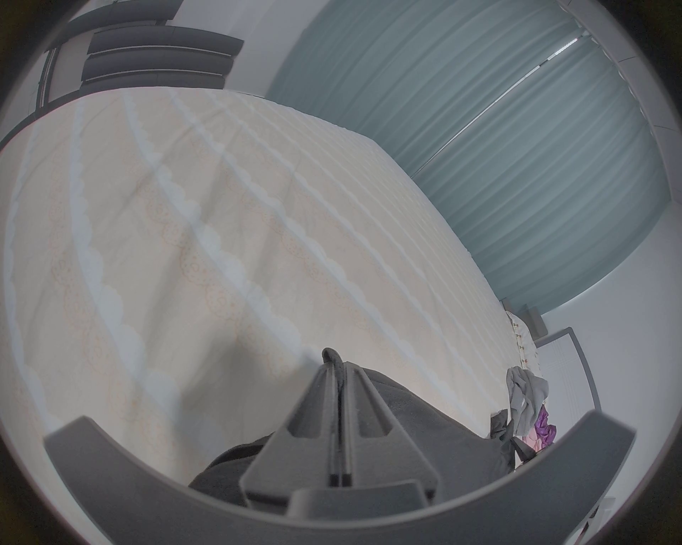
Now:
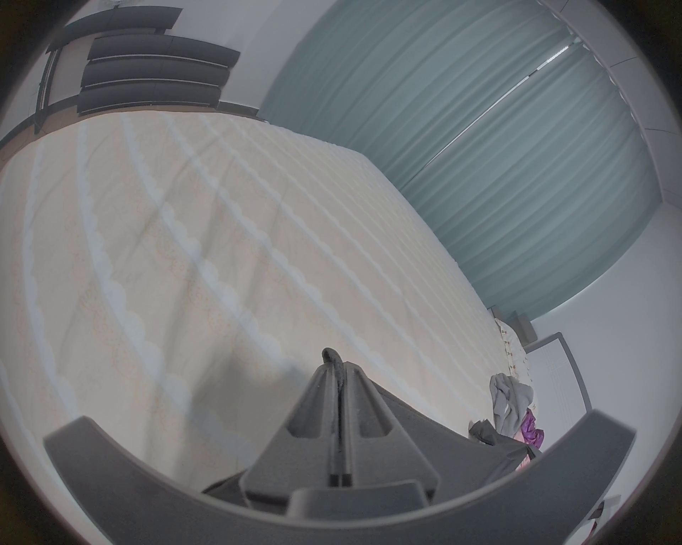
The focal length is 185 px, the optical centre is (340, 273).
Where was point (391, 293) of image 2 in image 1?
[415, 276]
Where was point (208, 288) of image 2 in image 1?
[207, 258]
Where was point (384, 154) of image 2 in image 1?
[394, 141]
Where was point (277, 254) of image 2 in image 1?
[293, 224]
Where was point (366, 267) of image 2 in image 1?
[388, 247]
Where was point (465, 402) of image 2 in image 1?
[487, 395]
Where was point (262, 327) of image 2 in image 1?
[275, 308]
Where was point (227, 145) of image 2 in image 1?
[234, 116]
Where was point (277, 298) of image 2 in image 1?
[294, 274]
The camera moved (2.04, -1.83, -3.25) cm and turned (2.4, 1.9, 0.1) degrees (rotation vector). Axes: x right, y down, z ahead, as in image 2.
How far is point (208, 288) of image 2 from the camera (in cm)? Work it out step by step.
Match in image 1: (207, 258)
Lens distortion: too large to triangulate
Estimated depth ≈ 13.7 cm
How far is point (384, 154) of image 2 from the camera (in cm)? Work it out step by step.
Match in image 1: (394, 141)
Lens distortion: too large to triangulate
Estimated depth ≈ 124.9 cm
